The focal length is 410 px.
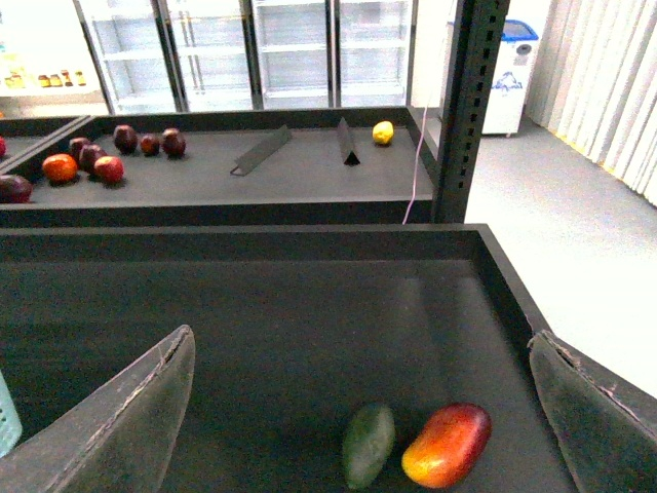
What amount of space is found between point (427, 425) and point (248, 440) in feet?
0.715

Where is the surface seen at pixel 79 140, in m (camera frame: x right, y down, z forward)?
(-0.761, -0.340, 1.236)

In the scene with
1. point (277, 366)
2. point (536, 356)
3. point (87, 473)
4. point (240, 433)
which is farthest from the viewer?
point (277, 366)

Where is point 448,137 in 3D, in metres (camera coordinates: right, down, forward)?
(0.217, -0.208, 0.742)

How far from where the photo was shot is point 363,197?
89.9cm

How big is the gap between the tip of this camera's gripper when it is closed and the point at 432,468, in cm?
41.0

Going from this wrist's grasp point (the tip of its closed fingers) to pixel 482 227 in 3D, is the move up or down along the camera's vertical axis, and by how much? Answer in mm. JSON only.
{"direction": "up", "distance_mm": 69}

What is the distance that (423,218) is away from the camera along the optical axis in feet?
2.939

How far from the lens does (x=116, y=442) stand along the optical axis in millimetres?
68

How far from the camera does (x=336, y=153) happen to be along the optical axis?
129.0 centimetres

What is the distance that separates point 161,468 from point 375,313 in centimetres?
62.8

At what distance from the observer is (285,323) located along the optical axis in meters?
0.682

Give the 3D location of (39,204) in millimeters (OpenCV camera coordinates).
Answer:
(-666, -107, 931)

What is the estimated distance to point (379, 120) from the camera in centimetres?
149.7

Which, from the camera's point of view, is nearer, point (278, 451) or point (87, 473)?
point (87, 473)

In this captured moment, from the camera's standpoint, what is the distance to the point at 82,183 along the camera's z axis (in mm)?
1167

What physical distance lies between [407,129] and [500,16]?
864 mm

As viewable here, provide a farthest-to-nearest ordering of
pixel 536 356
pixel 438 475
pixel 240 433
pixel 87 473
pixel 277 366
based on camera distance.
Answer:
pixel 277 366 → pixel 240 433 → pixel 438 475 → pixel 536 356 → pixel 87 473

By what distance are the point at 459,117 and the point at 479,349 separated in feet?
1.276

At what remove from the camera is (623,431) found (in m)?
0.072

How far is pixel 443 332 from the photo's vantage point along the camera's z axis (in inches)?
25.98

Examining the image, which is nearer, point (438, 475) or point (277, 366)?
point (438, 475)

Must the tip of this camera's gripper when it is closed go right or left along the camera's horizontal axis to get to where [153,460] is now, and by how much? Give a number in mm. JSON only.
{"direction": "left", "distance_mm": 43}

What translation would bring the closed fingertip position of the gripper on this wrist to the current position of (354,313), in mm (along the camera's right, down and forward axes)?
(36, 84, 599)

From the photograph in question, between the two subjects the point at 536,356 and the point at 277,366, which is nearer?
the point at 536,356

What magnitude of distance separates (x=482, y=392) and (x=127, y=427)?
564 millimetres

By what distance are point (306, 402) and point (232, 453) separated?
11.2 centimetres
